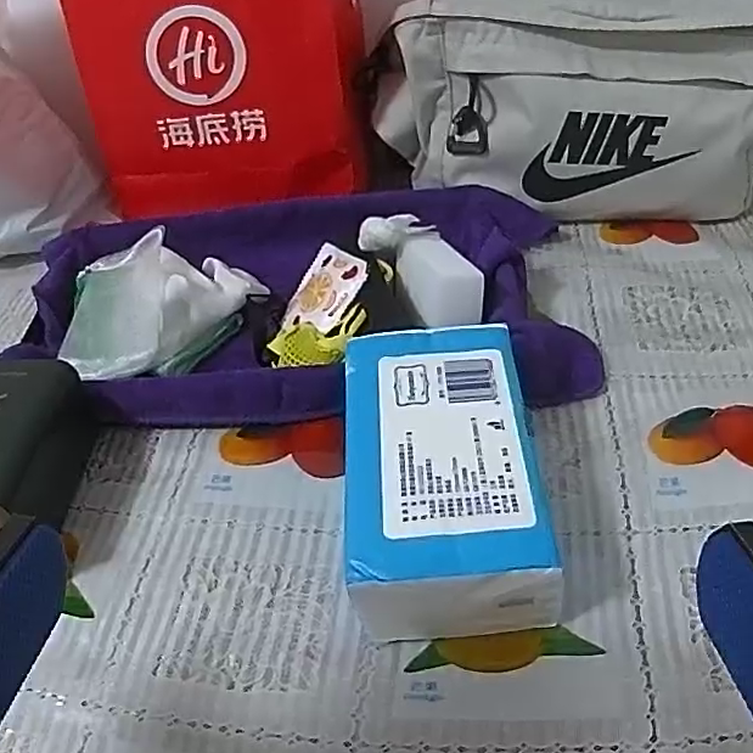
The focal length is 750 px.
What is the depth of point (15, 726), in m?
0.28
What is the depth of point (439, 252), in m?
0.47
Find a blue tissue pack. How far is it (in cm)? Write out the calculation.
Location: (448, 468)
Endpoints: (343, 492), (541, 477)
Span in pixels = sqrt((541 - 343)**2 + (492 - 477)**2) = 199 px
Physical span ~ 8.7 cm
Distance from the camera = focal length * physical span / span in pixels = 750 * 8.7 / 199 = 32.8 cm
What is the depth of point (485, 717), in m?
0.28
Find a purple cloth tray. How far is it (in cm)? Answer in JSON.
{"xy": [490, 231], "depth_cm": 52.9}
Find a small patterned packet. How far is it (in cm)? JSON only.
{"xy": [326, 292], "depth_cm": 47.3}
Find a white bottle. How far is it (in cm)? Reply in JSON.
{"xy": [442, 268], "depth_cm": 44.6}
